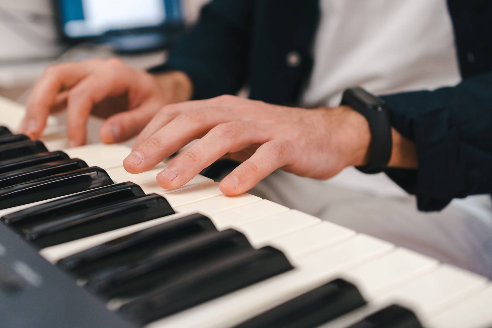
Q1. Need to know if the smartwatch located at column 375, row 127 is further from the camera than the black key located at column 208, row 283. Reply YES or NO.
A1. YES.

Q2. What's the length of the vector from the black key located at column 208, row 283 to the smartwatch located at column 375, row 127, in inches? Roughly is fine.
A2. 9

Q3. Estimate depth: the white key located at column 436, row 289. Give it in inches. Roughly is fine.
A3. 10

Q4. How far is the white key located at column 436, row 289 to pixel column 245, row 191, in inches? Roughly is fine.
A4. 5

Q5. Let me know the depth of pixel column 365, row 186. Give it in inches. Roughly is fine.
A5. 26

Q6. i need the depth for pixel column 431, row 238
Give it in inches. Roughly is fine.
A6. 22

